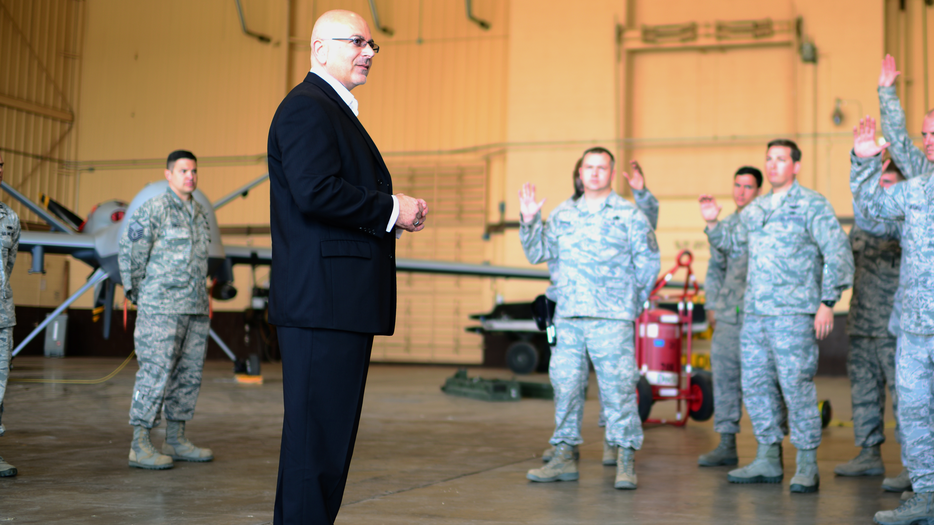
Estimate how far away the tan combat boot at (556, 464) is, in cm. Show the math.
Edges: (526, 475), (579, 475)
Actual span: about 27.8 cm
Span in pixels = 579 - 526 = 53 px
Focal length: about 1210 px
Distance from the camera = focal length * actual span / span in pixels = 1210 * 27.8 / 53 = 634.7 cm
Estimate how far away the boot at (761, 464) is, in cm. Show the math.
Edges: (728, 473), (783, 473)
Actual span: about 30.2 cm
Span in pixels = 783 - 728 = 55 px
Distance from the camera = focal length * actual span / span in pixels = 1210 * 30.2 / 55 = 664.4 cm
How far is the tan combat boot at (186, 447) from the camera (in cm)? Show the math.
Edges: (161, 452), (212, 452)
Actual span: about 30.2 cm
Span in pixels = 212 - 161 = 51 px
Distance from the camera = focal length * actual span / span in pixels = 1210 * 30.2 / 51 = 716.5 cm
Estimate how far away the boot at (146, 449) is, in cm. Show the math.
Edges: (128, 458), (172, 459)
Actual span: about 24.7 cm
Span in pixels = sqrt((172 - 128)^2 + (459 - 458)^2) = 44 px
Distance from the camera = focal length * actual span / span in pixels = 1210 * 24.7 / 44 = 679.2 cm
